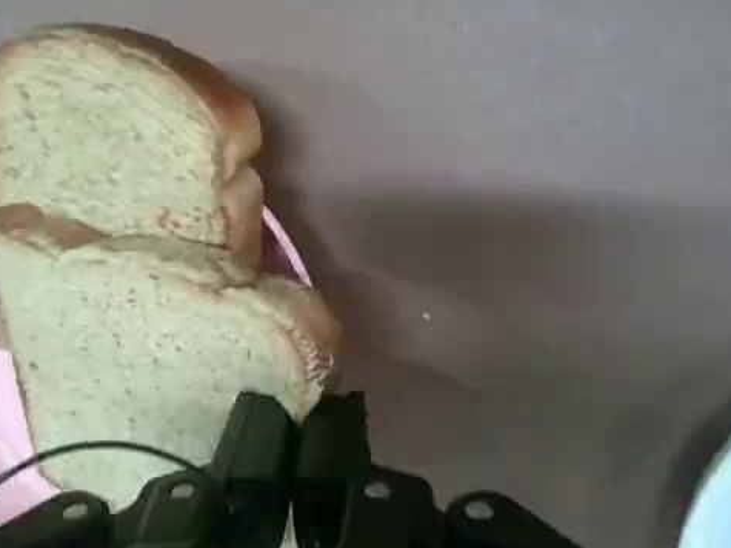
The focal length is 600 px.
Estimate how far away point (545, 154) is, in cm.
19.7
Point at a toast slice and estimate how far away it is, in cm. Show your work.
Position in the image: (110, 130)
Endpoints: (106, 232), (148, 35)
Apparent span = sqrt((148 - 106)^2 + (232 - 35)^2) = 201 px
Actual span ≈ 5.9 cm
Depth = focal length * actual span / apparent span = 600 * 5.9 / 201 = 17.6 cm
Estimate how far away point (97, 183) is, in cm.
17.7
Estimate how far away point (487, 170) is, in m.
0.203
